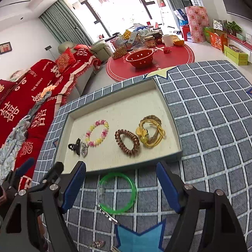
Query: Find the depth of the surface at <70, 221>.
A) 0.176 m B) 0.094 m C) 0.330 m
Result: A)
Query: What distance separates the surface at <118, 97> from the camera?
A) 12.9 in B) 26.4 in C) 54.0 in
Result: A)
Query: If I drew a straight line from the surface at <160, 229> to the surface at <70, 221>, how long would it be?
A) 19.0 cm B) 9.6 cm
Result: A)
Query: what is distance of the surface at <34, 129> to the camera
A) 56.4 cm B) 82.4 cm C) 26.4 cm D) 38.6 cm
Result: B)
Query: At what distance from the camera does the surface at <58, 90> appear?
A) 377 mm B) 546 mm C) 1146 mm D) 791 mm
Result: C)
